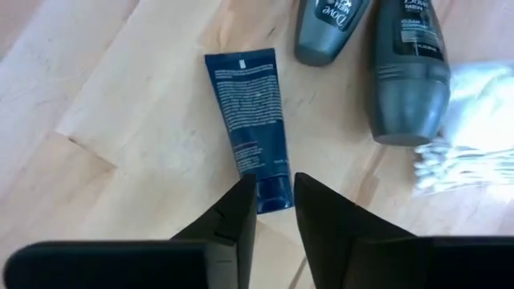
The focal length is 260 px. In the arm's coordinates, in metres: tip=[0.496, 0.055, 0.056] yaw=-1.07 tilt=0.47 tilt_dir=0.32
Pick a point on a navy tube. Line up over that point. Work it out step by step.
Navy tube: pixel (243, 75)
Going straight down, the gripper lands at: (269, 184)
Offset right in the image ≈ -0.014 m
Offset up in the image ≈ 0.065 m
Image right, in the arm's axes = (cos(yaw), sin(yaw)) = (cos(-1.07), sin(-1.07)) = (0.480, -0.877)
Image up, in the arm's axes = (-sin(yaw), cos(yaw)) = (0.877, 0.480)
Move = offset right * image right + offset up * image up = -0.014 * (0.480, -0.877) + 0.065 * (0.877, 0.480) = (0.050, 0.043) m
Goal = tip + move = (0.496, 0.055) + (0.050, 0.043) = (0.546, 0.098) m
Distance to move = sqrt(0.050^2 + 0.043^2) = 0.066 m
Lined up to begin with (within 0.02 m)? 0.066 >= 0.02, so no
